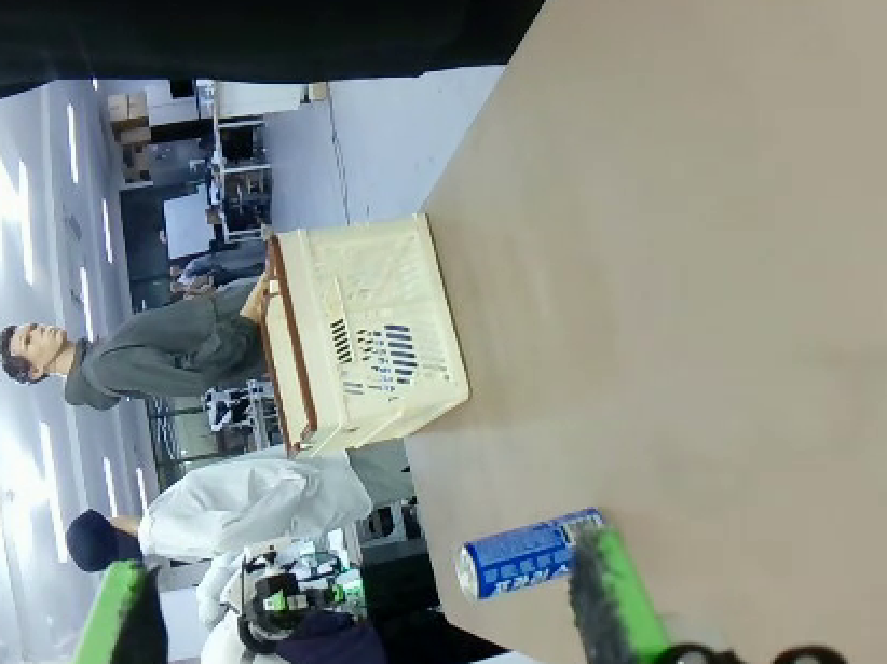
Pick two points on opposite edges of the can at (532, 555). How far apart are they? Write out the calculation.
Actual size ≈ 5.1 cm
Edges: (524, 527), (540, 583)
Apparent size = √((540 - 524)² + (583 - 527)²) = 58 px
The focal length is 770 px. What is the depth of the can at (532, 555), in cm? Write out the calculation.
Depth = focal length · actual size / apparent size = 770 · 5.1 / 58 = 67.7 cm
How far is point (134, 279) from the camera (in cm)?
490.1
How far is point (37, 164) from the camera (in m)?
4.83
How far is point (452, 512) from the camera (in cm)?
111.7
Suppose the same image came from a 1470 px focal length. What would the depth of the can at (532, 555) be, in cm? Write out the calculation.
Depth = focal length · actual size / apparent size = 1470 · 5.1 / 58 = 129.3 cm
